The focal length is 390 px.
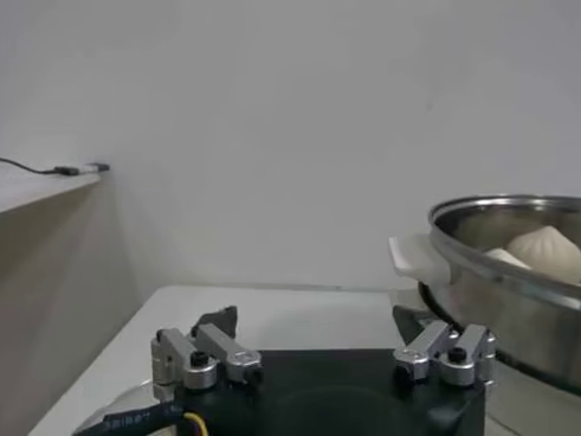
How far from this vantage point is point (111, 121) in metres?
0.671

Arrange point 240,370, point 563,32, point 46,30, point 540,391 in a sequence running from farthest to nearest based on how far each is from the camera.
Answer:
point 46,30, point 563,32, point 540,391, point 240,370

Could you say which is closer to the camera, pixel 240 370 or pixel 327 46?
pixel 240 370

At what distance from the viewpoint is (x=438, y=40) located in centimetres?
58.2

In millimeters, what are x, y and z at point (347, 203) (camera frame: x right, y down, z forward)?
(98, -25, 670)

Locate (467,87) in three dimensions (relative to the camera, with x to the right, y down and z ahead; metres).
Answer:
(0.275, -0.202, 0.596)

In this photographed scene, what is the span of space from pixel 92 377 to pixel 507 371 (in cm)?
46.7

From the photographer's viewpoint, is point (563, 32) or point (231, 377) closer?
point (231, 377)

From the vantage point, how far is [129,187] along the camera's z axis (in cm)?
70.2

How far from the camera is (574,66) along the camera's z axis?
57.3 centimetres

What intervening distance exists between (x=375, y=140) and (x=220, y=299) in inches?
14.81

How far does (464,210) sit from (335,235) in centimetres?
28.1

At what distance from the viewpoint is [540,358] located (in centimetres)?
25.0

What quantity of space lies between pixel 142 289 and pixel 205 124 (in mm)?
344

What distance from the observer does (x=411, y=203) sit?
658 millimetres

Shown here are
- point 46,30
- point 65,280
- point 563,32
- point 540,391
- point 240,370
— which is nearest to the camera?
point 240,370

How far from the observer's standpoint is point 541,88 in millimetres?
586

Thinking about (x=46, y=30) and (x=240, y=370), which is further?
(x=46, y=30)

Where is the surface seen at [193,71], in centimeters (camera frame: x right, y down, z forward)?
(-15.7, -23.7, 63.4)

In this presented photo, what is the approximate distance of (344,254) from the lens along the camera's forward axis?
0.697 metres

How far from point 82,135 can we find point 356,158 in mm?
479

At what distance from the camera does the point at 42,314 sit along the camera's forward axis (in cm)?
79.4

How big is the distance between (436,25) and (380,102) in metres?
0.134
